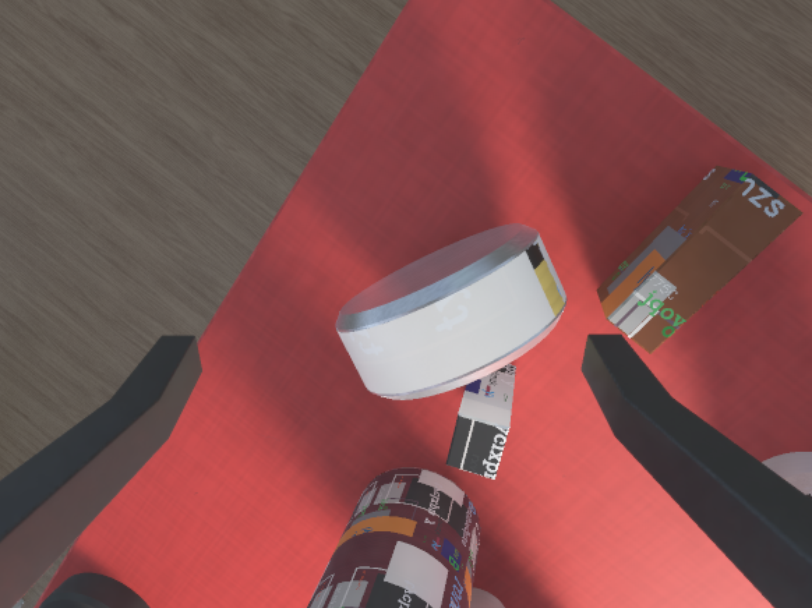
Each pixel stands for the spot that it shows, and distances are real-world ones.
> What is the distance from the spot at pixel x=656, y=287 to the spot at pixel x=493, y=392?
76 mm.
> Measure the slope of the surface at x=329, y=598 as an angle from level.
89°.
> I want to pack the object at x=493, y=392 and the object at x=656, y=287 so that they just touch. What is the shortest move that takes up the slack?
51 mm.
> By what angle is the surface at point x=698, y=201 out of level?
90°.
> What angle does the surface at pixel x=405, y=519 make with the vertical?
0°.
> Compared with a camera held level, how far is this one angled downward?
68°.
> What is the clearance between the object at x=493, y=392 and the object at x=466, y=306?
19 mm.
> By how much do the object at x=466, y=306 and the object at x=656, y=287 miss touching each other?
16 mm.
